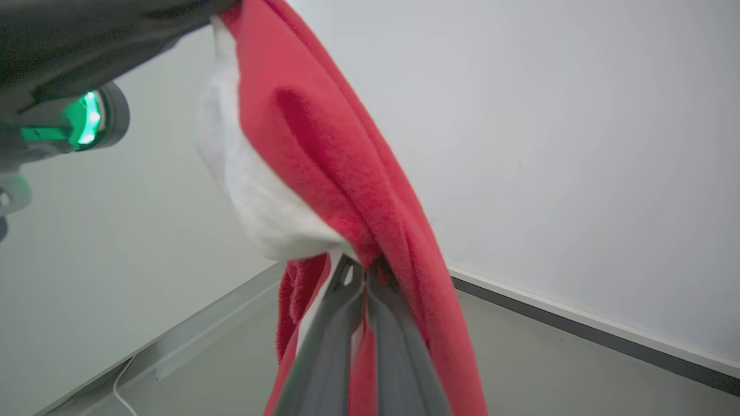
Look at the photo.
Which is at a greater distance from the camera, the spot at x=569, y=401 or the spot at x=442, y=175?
spot at x=442, y=175
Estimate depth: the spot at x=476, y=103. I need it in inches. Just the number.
20.5
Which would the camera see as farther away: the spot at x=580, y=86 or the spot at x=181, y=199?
spot at x=181, y=199
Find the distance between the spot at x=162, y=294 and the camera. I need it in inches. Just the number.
24.3
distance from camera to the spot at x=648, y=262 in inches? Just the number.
18.6
